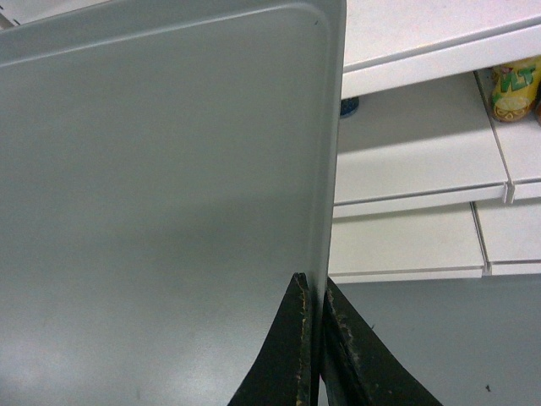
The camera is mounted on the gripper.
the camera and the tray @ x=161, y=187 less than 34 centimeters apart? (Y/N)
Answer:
Y
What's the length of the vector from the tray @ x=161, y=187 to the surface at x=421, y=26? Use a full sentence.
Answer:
Measured in 3D, the distance from the tray @ x=161, y=187 to the surface at x=421, y=26 is 33.9 centimeters.
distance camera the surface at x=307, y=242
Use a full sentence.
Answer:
In camera coordinates, the surface at x=307, y=242 has a depth of 10.9 centimeters.
